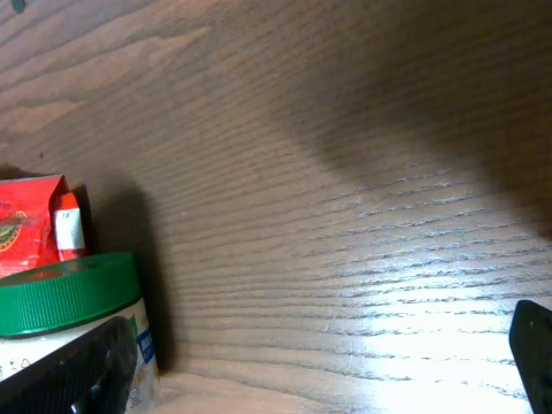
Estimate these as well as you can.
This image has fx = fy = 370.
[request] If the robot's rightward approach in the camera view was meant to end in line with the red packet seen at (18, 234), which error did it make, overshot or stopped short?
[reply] overshot
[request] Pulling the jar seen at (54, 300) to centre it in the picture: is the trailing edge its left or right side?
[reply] left
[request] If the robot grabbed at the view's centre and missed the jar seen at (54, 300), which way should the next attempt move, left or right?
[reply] left
